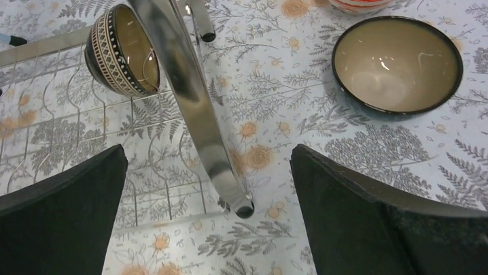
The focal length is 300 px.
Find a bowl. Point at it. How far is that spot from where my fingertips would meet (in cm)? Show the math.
Where the fingertips would meet: pixel (207, 151), depth ~ 14.9 cm
Bowl: pixel (397, 60), depth ~ 34.3 cm
Forward = object depth - fingertip depth = 34.3 - 14.9 = 19.4 cm
Right of the fingertips ~ 22.3 cm
Down from the fingertips ~ -8.2 cm
Distance = sqrt(forward**2 + right**2 + down**2) = sqrt(19.4**2 + 22.3**2 + (-8.2)**2) = 30.7 cm
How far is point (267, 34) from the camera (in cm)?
43.8
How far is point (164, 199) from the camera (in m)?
0.365
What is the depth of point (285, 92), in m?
0.393
